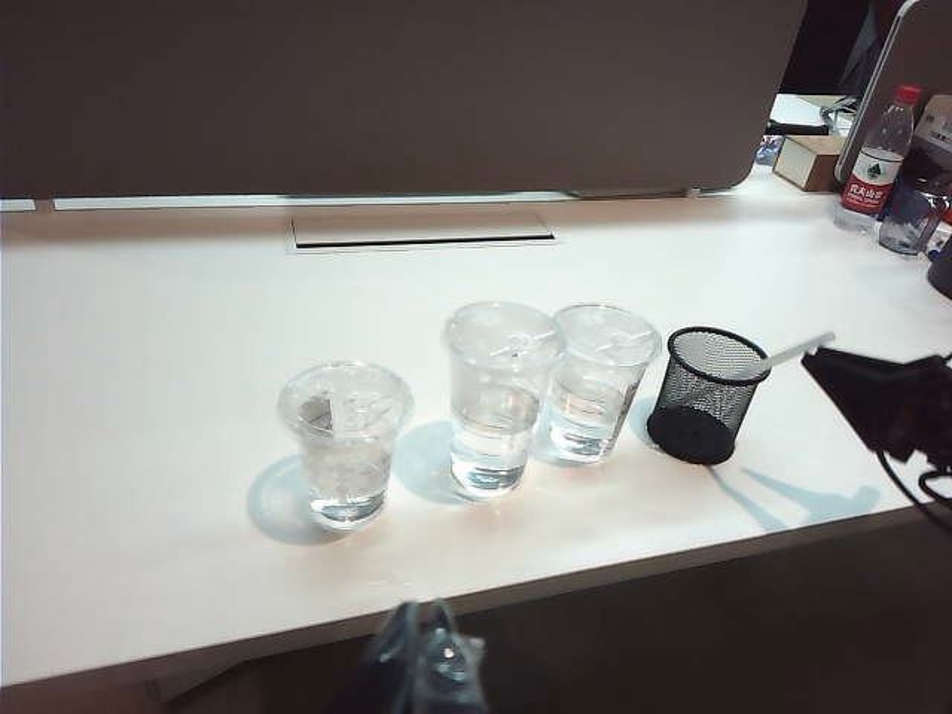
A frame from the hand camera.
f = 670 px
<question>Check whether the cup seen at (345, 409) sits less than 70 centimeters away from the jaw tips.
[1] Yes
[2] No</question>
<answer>[1] Yes</answer>
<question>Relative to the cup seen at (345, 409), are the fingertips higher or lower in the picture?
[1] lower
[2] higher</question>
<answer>[1] lower</answer>
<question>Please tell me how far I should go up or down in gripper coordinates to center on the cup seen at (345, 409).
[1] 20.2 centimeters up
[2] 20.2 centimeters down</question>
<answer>[2] 20.2 centimeters down</answer>
